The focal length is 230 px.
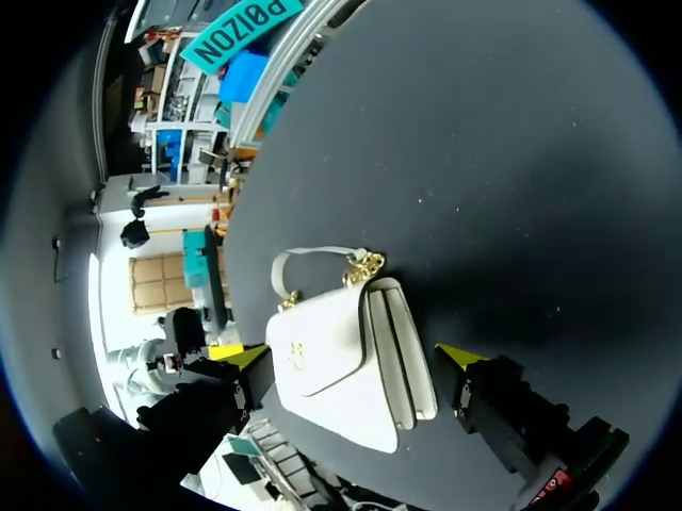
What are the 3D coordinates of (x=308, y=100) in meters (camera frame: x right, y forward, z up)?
(-0.066, 0.261, 0.239)

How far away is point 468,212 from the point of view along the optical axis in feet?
0.43

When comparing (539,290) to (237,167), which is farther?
(237,167)

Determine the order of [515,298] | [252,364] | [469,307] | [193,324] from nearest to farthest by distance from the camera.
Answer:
[252,364], [515,298], [469,307], [193,324]

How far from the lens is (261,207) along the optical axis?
0.39 m

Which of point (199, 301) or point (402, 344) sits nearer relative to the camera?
point (402, 344)

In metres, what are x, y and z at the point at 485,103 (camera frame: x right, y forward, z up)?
(0.091, 0.106, 0.112)

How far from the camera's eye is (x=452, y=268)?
14.4cm

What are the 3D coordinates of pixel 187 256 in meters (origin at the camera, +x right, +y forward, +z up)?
(-1.064, 1.154, 0.055)

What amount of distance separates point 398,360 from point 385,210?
119 millimetres

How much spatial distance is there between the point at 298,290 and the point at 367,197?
167mm

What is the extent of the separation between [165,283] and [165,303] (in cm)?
28.2

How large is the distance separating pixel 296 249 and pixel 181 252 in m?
3.33

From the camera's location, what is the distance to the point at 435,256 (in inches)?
6.03

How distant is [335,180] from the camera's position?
8.97 inches

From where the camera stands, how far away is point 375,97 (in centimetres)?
17.6

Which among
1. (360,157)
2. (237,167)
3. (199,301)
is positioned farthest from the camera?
(237,167)

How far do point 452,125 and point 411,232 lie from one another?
8.9 cm

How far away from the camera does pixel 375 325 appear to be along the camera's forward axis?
0.15 m

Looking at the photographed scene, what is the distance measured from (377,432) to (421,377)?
2.22 inches

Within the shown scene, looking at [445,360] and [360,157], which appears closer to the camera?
[445,360]

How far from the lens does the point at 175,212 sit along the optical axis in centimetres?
252.6

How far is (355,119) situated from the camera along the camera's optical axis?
0.20 metres
